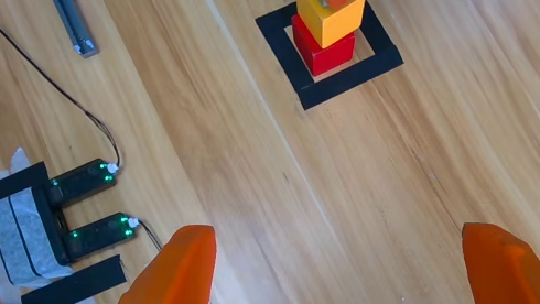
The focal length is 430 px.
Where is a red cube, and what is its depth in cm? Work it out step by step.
Location: (321, 60)
Opposite edges: (294, 41), (350, 59)
Span in the image = sqrt((350 - 294)**2 + (59 - 41)**2) = 59 px
Actual span ~ 5.2 cm
Distance from the camera = focal length * actual span / span in the image = 430 * 5.2 / 59 = 37.9 cm
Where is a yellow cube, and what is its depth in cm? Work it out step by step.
Location: (328, 24)
Opposite edges: (298, 9), (360, 23)
Span in the image = sqrt((360 - 298)**2 + (23 - 9)**2) = 64 px
Actual span ~ 5.0 cm
Distance from the camera = focal length * actual span / span in the image = 430 * 5.0 / 64 = 33.6 cm
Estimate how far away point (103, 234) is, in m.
0.356
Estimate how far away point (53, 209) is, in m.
0.359
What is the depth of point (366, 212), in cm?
37.6
